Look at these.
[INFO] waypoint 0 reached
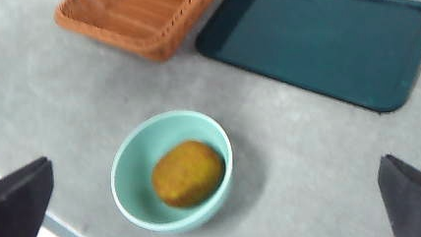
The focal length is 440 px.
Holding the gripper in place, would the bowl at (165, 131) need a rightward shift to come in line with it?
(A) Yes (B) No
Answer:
(A) Yes
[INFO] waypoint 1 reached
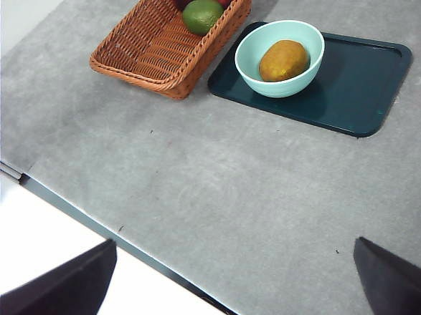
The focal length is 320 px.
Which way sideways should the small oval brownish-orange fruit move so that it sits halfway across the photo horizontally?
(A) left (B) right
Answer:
(A) left
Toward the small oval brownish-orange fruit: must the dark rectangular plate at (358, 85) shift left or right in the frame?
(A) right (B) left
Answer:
(B) left
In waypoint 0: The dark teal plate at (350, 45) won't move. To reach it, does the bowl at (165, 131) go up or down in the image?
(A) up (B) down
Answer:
(A) up
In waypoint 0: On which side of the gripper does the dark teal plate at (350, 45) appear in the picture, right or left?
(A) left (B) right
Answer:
(B) right
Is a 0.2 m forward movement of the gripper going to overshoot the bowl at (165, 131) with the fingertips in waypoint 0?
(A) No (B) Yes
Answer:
(A) No
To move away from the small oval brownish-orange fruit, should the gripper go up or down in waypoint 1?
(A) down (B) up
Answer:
(A) down
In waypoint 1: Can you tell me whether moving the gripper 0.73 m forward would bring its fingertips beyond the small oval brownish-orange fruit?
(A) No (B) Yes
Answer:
(B) Yes
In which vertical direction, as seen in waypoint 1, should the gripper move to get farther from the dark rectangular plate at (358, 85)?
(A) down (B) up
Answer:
(A) down
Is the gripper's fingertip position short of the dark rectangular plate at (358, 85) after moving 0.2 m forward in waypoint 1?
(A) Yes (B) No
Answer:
(A) Yes
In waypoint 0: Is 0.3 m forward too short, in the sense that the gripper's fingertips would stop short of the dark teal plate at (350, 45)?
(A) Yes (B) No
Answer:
(A) Yes
